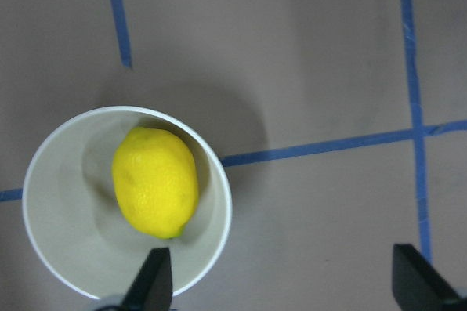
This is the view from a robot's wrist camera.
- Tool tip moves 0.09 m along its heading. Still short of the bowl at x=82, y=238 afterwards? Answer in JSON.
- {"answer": true}
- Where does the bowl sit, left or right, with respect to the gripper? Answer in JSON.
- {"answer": "left"}
